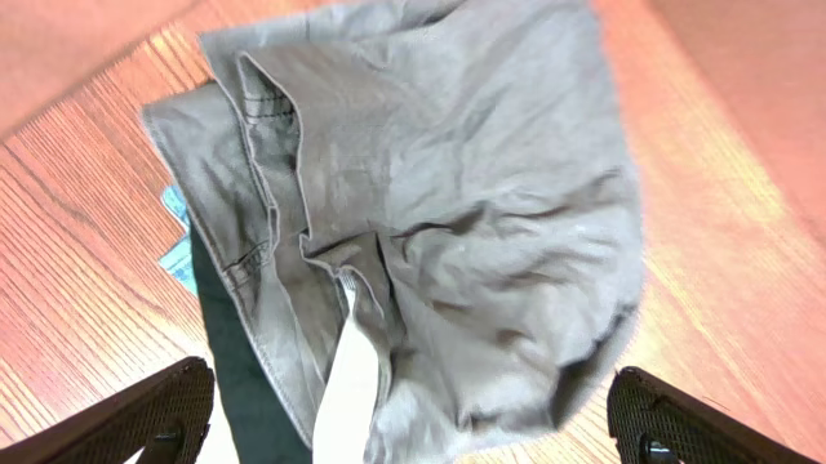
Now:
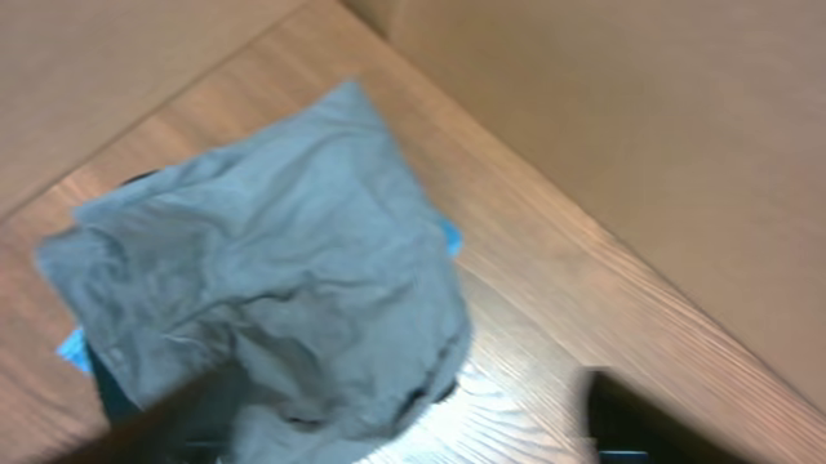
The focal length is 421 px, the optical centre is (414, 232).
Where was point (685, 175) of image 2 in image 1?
out of view
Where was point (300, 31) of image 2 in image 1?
out of view
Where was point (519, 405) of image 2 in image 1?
hidden
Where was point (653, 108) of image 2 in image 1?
out of view
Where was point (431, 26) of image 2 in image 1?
out of view
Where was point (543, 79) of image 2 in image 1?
out of view
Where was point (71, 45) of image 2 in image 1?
out of view
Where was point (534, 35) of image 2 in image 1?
out of view
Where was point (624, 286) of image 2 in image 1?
[791, 273]
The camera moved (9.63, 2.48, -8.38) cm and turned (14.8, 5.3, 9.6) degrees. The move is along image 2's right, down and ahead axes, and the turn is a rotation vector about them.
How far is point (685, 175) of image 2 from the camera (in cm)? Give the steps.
In image 1: out of view, so can't triangulate
Depth ≈ 41.9 cm
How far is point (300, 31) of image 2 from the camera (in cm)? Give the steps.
In image 1: out of view, so can't triangulate
Depth ≈ 55.5 cm
